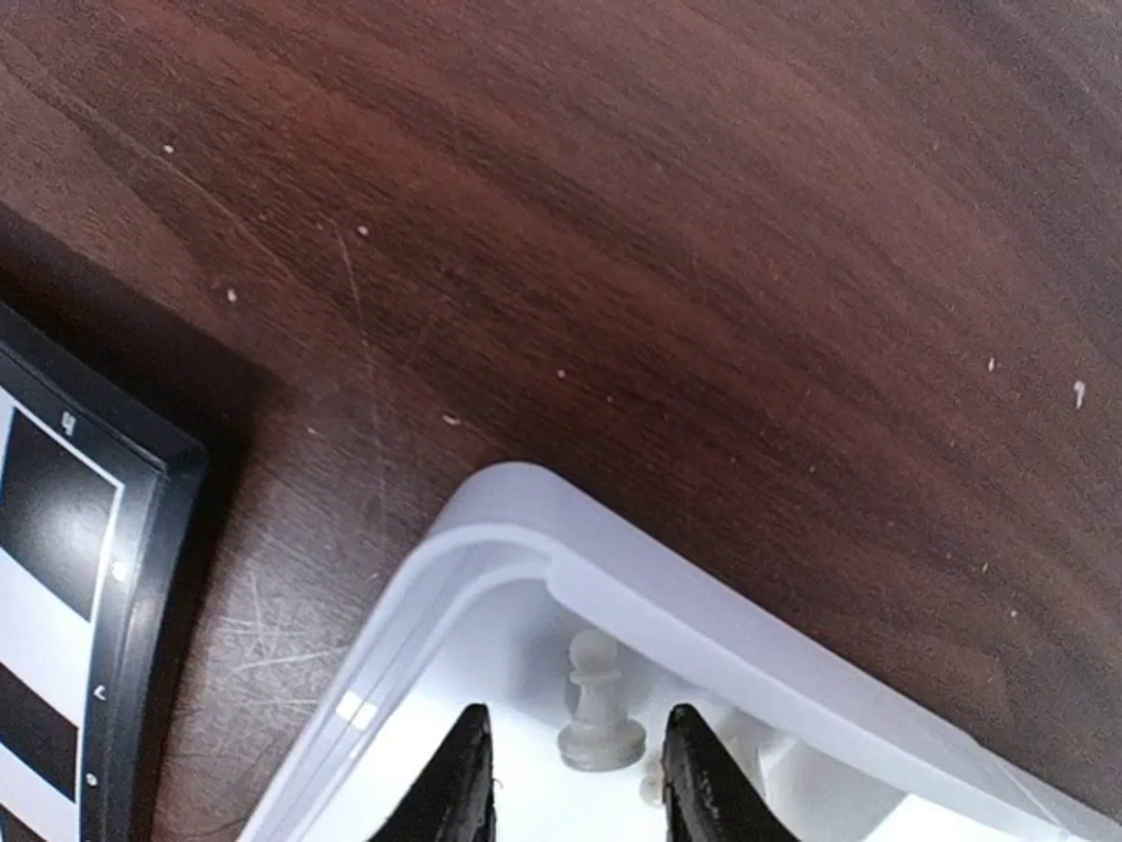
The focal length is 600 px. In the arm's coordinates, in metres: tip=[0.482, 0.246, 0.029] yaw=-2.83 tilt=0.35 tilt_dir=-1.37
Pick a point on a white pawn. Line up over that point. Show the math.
White pawn: at (602, 741)
Where the gripper would land: (578, 724)
Error right in the image ≈ 0.004 m
Error up in the image ≈ -0.003 m
Image right, in the arm's axes = (cos(yaw), sin(yaw)) = (cos(-2.83), sin(-2.83)) = (-0.952, -0.307)
Image up, in the arm's axes = (-sin(yaw), cos(yaw)) = (0.307, -0.952)
Move = error right × image right + error up × image up = 0.004 × (-0.952, -0.307) + (-0.003) × (0.307, -0.952) = (-0.005, 0.002) m
New position = tip + move = (0.482, 0.246) + (-0.005, 0.002) = (0.477, 0.248) m
Distance to move = √((-0.005)² + 0.002²) = 0.005 m
Lined up already (within 0.02 m)? 0.005 < 0.02, so yes
